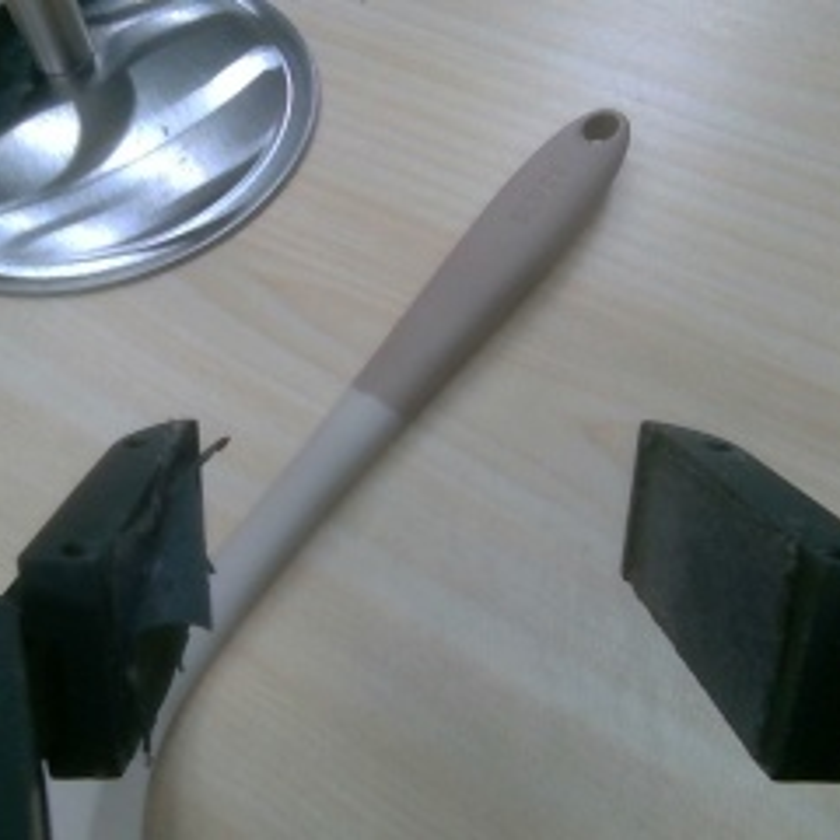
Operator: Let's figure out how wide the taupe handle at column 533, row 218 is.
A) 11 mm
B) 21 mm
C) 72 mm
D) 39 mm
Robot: B
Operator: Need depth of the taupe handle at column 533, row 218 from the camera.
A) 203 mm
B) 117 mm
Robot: A
